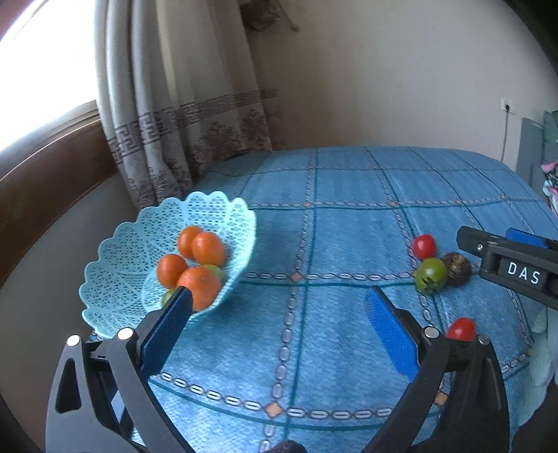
Q1. How far away from the viewer does the spot at (462, 206) sit?
A1. 24.5 cm

Q2. Which is nearer in depth, the spot at (150, 192) or the spot at (299, 331)?
A2. The spot at (299, 331)

Q3. what is distance of the spot at (374, 356) to the camera
A3. 13.5 cm

Q4. Find the distance between the spot at (311, 279) and the camera.
A4. 20.6 cm

Q5. dist the spot at (311, 279) to the spot at (150, 192)?
A5. 28.5 cm

Q6. From where this photo was taken, how far away is the spot at (142, 313)?
A6. 18.9 cm

Q7. How far into the scene is the spot at (360, 313), counting from the camera?
A7. 17.0 cm

